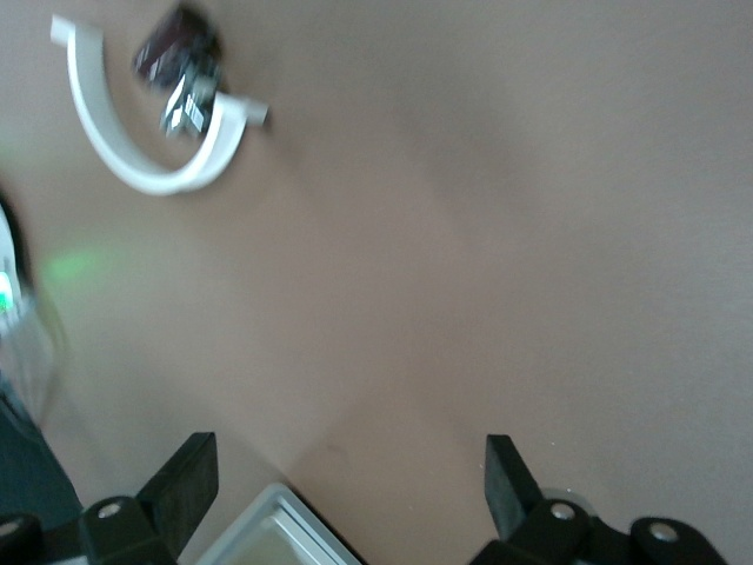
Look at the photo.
<question>Which direction and how far sideways to align the fingertips with the small dark clip seen at [177, 66]?
1: 130 millimeters to the left 2: 130 millimeters to the right</question>
<answer>1</answer>
<question>Measured only along the gripper's pointing direction, how far away from the fingertips is the small dark clip seen at [177, 66]?
1: 166 millimeters 2: 288 millimeters</question>
<answer>1</answer>
<question>Up or down from the gripper's aim in the wrist cam: how far to the small dark clip seen at [177, 66]?
1: 201 millimeters down 2: 201 millimeters up</question>
<answer>2</answer>
